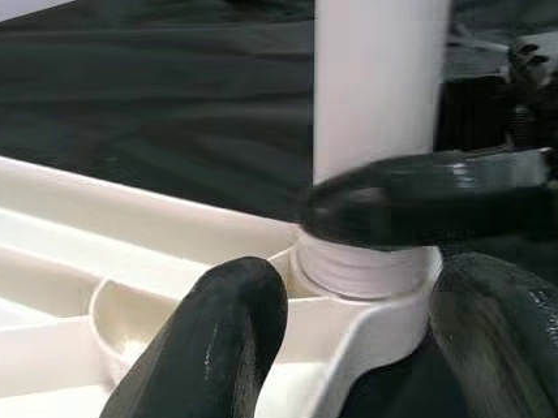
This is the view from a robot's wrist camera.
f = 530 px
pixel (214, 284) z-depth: 3.2 in
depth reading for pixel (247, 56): 15.1 in
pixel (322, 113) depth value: 5.7 in
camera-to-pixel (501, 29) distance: 17.6 in
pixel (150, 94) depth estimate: 13.3 in
